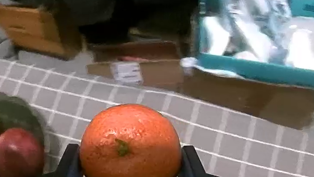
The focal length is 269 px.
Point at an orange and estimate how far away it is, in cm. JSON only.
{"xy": [131, 152], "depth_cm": 9.7}
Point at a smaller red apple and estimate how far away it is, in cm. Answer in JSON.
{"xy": [16, 155], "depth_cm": 28.1}
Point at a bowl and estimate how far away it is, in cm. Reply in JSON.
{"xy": [28, 113], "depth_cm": 34.6}
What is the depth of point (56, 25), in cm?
84.2
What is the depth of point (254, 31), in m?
0.498
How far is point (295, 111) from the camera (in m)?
0.519
